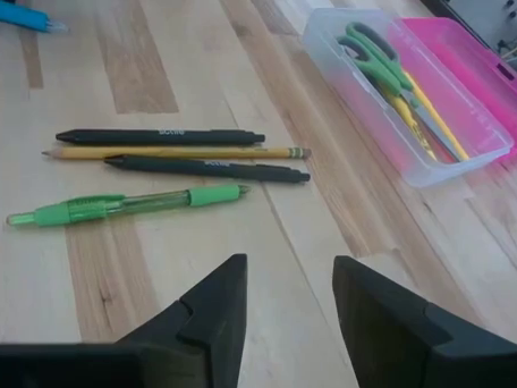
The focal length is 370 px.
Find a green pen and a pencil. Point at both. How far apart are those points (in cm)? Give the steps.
Green pen: pixel (126, 205), depth ≈ 21.7 cm
Pencil: pixel (177, 152), depth ≈ 25.6 cm
Gap in the image plane ≈ 4.3 cm
Depth gap = 25.6 - 21.7 = 3.9 cm
Straight-line distance = sqrt(gap in the image plane^2 + depth gap^2) = sqrt(4.3^2 + 3.9^2) = 5.8 cm
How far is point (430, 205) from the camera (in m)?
0.323
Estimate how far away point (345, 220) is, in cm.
27.8
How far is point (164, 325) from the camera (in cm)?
6.5
